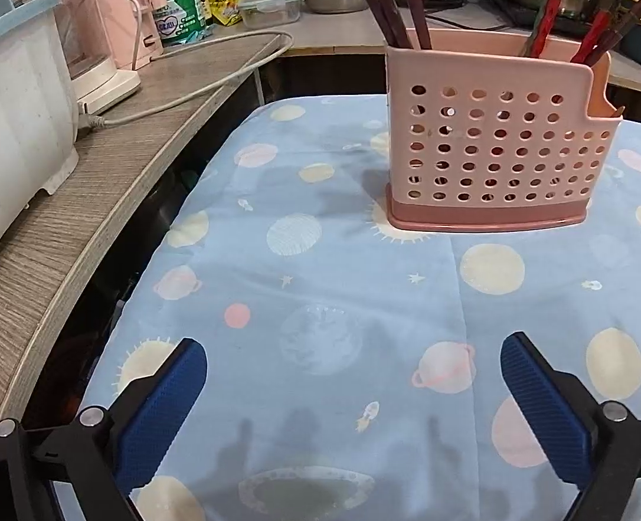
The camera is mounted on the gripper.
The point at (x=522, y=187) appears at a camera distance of 241 millimeters.
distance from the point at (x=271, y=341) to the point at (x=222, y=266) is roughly 82 millimeters
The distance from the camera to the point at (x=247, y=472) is 184 millimeters.
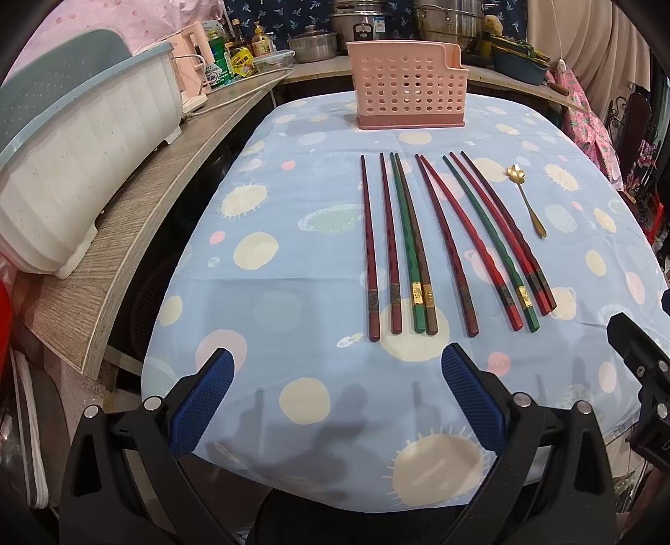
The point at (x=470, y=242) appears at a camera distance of 216 millimeters.
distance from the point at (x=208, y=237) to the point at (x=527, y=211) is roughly 370 millimeters
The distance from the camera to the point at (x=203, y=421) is 75 millimeters.
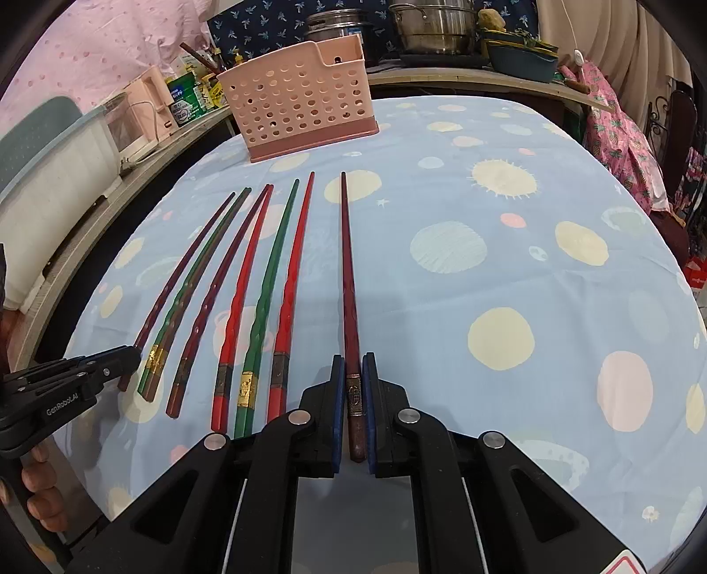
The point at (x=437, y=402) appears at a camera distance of 112 millimeters.
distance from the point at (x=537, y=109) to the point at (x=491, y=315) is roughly 840 millimeters
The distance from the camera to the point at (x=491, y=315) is 131 millimeters.
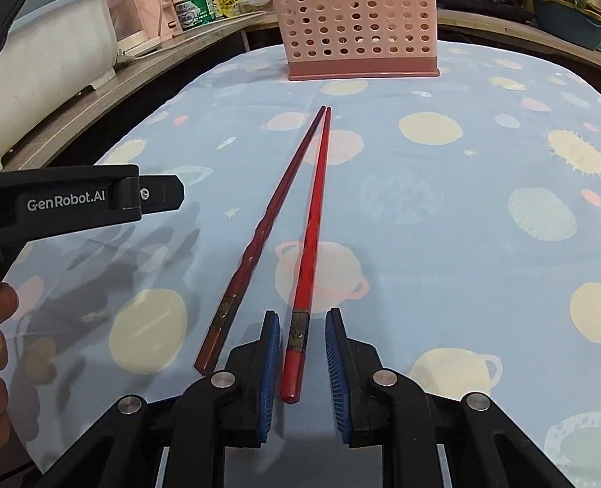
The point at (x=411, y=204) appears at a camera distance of 168 millimeters.
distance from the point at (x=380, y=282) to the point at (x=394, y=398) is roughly 75 millimeters
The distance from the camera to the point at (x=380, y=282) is 139 millimeters.
